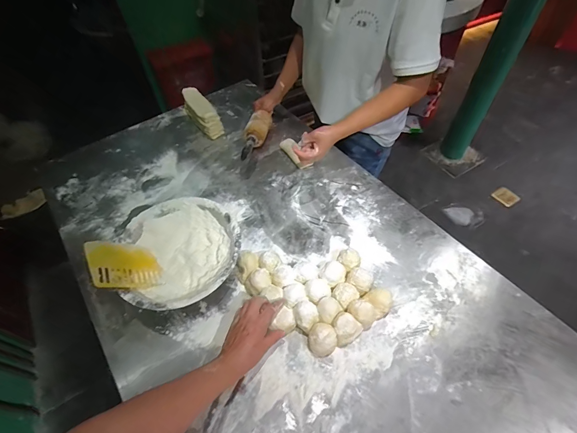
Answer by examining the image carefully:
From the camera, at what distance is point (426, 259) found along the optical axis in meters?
0.767

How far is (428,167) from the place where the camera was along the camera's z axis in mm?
2062

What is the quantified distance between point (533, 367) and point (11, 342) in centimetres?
180.7

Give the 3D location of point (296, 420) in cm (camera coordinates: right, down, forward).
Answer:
(1.4, 37.3, 57.8)

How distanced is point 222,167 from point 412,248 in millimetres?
594

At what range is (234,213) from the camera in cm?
86.6

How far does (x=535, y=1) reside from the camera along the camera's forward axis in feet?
4.626

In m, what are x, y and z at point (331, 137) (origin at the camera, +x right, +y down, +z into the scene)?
(0.110, -0.201, 0.804)

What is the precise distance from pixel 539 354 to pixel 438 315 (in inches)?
7.76

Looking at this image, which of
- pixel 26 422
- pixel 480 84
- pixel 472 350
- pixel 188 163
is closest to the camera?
pixel 472 350

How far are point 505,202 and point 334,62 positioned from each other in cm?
157.6

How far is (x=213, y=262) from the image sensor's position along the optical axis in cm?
74.9

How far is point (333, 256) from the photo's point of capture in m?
0.779

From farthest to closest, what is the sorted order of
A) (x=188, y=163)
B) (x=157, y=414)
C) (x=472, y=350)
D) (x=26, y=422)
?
(x=26, y=422) > (x=188, y=163) > (x=472, y=350) > (x=157, y=414)

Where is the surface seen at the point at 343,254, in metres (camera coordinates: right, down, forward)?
(0.126, 0.088, 0.723)

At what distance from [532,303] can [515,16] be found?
4.783ft

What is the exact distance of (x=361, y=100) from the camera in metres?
0.904

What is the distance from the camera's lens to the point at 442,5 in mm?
689

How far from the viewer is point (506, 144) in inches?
81.56

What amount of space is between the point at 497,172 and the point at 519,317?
1698 mm

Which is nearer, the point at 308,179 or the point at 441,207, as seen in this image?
the point at 308,179

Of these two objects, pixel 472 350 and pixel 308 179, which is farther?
pixel 308 179

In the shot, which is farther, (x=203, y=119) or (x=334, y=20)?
(x=203, y=119)
